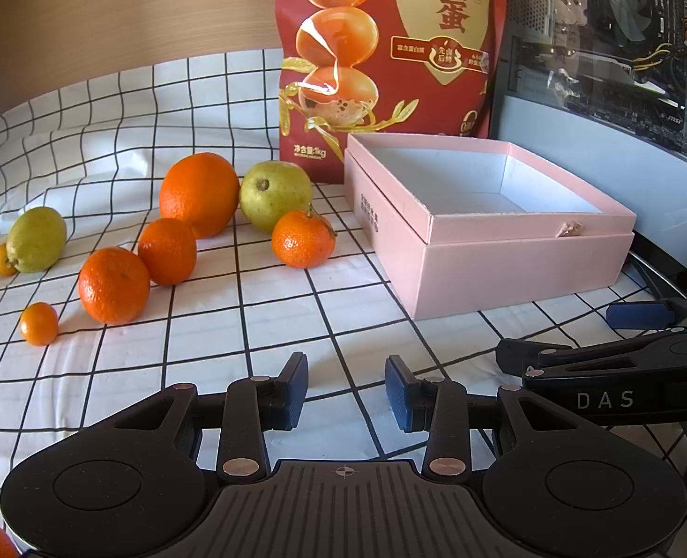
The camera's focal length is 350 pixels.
the spot at pixel (355,325) depth from viewpoint (inches): 7.9
farther from lens, the spot at pixel (272,114) or the spot at pixel (141,323): spot at pixel (272,114)
nearest to cam (the spot at pixel (537,330)|the spot at pixel (283,178)): spot at pixel (537,330)
